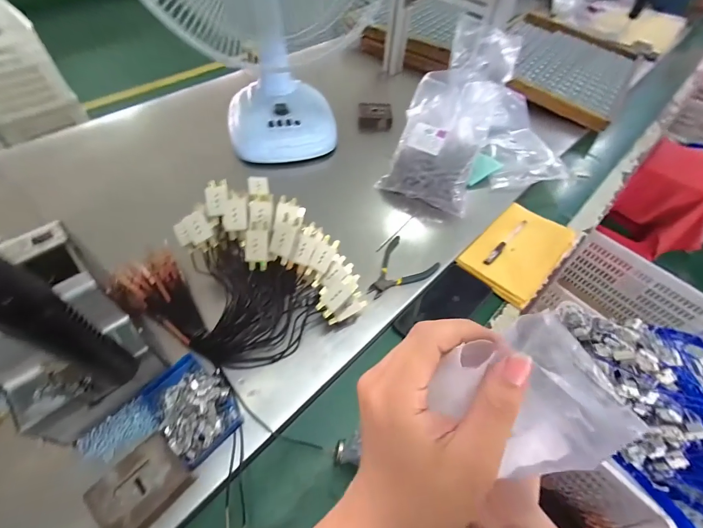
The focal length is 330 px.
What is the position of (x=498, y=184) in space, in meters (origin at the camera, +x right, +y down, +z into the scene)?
(0.299, -0.161, 0.673)

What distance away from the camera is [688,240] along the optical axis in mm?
1334

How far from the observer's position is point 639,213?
133.9 cm

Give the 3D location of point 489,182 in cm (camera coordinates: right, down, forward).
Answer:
(28.5, -16.9, 68.1)

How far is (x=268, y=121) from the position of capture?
689 millimetres

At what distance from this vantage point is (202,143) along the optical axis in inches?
33.99

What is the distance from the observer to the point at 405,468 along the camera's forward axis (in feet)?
0.55

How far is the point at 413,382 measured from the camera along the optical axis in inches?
6.52

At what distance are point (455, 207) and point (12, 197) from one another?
84.4 cm

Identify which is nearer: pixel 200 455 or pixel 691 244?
pixel 200 455

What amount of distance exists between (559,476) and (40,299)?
1300 millimetres

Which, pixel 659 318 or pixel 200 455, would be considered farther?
pixel 659 318

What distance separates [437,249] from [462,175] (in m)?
0.34

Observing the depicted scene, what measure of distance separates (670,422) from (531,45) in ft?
3.55

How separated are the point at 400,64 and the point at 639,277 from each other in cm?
121.6

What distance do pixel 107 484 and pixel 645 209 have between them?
1766 mm

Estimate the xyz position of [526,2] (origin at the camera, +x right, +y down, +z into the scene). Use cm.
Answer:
(78.7, -117.0, 148.2)

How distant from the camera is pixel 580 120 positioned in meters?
0.84

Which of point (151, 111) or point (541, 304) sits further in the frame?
point (541, 304)

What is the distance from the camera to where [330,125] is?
727mm

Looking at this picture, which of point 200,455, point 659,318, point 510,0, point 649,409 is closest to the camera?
point 200,455

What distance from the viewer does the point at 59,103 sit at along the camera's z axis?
5.562ft

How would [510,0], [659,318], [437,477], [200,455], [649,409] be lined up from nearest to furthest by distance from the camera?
[437,477] < [200,455] < [510,0] < [649,409] < [659,318]
